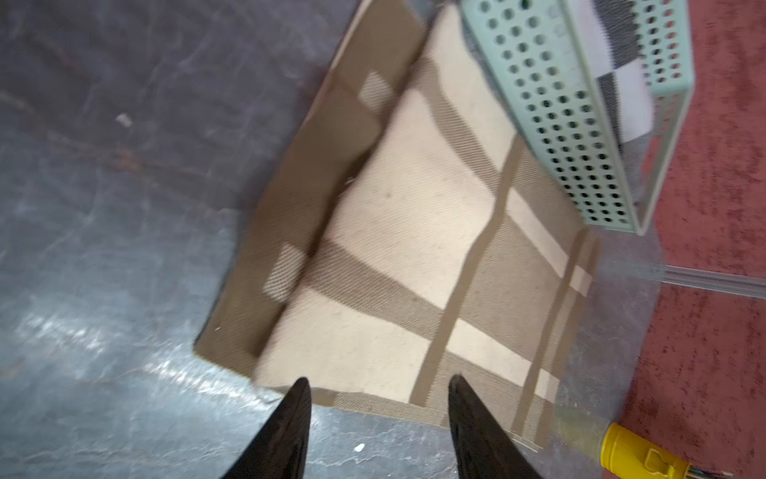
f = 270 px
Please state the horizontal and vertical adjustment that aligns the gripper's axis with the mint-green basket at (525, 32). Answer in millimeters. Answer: 124 mm to the right / 131 mm up
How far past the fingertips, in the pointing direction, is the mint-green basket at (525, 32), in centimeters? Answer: approx. 22 cm
